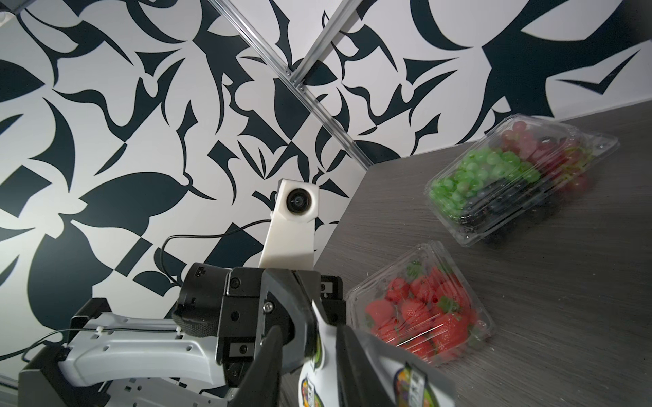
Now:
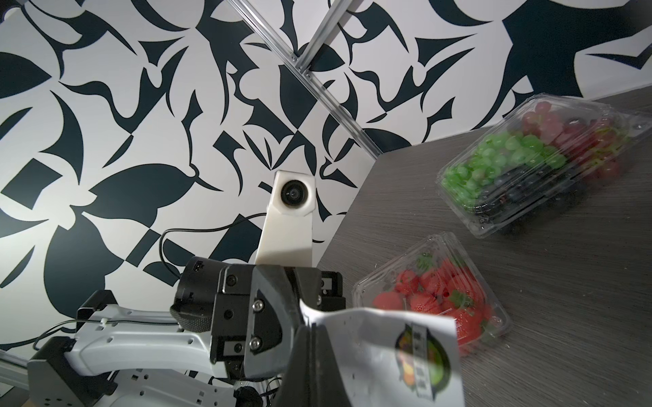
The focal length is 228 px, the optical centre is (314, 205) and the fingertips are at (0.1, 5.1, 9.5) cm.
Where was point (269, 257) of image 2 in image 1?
[274, 261]
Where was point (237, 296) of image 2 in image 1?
[243, 299]
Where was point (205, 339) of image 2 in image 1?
[205, 345]
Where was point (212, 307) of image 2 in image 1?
[217, 310]
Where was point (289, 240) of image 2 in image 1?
[293, 245]
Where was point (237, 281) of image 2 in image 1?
[240, 284]
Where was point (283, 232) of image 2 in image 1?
[287, 237]
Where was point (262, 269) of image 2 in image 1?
[271, 272]
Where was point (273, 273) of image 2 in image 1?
[282, 275]
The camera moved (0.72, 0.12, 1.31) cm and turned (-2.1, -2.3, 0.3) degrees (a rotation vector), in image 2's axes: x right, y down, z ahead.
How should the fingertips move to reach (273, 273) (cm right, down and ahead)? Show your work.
Same point in image 1: (282, 275)
Lens distortion: small, but non-square pixels can throw off triangulation
Depth ≈ 15.5 cm
Right of the camera ≈ -2.8 cm
Down from the camera ≈ 4.3 cm
From the fingertips = (right, down, depth) - fingertips = (-2.8, 4.3, 15.5) - (0.1, 5.1, 9.5) = (-2.9, -0.8, 6.0) cm
Between the fingers? no
